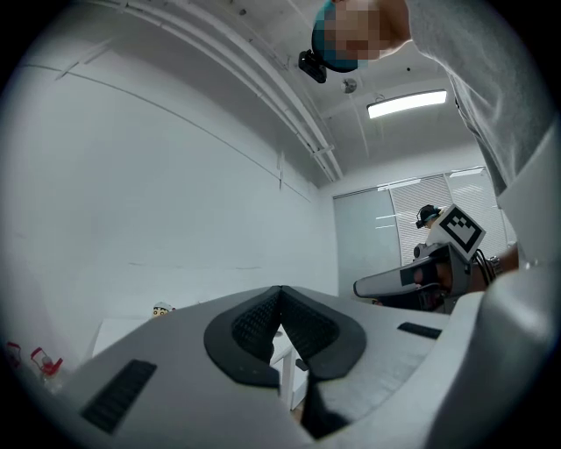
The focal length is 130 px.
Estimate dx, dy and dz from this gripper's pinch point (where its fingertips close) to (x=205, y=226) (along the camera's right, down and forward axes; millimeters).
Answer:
(-536, -26, 754)

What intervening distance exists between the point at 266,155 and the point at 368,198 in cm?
189.7

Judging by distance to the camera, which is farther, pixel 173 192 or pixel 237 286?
pixel 237 286

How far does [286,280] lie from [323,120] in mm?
2405

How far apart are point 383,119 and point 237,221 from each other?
3.381 m

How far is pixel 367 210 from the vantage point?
82.80 inches

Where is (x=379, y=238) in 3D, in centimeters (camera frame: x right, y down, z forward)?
(166.1, 25.5, 189.5)

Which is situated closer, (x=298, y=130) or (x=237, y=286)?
(x=237, y=286)

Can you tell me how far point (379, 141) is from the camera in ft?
6.814

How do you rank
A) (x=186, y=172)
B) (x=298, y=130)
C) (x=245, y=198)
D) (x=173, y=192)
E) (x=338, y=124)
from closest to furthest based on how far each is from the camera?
(x=173, y=192) → (x=186, y=172) → (x=245, y=198) → (x=298, y=130) → (x=338, y=124)

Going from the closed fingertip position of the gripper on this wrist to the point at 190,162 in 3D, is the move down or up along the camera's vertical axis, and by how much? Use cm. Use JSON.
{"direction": "up", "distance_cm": 49.2}

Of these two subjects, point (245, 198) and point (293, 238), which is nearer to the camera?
point (245, 198)

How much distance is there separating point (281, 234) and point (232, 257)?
2.244 ft

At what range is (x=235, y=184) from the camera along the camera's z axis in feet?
3.664

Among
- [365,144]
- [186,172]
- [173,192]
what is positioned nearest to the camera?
[173,192]

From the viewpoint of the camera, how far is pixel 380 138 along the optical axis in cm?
206.6

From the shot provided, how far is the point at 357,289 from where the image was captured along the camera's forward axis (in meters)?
0.153

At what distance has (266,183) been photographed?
57.15 inches

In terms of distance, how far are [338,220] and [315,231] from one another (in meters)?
0.534

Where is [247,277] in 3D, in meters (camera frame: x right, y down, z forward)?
(-0.283, 0.476, 1.083)

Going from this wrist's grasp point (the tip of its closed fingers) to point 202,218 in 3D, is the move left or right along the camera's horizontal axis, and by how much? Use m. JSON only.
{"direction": "left", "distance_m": 0.556}

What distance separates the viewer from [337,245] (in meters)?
2.318

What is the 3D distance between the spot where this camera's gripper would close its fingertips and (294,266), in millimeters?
1639

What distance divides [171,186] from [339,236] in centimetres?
247.8

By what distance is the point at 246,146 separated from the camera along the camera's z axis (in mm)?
1279

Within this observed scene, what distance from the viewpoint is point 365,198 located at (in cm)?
216.1

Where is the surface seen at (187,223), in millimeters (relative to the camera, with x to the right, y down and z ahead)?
(-609, 2, 763)
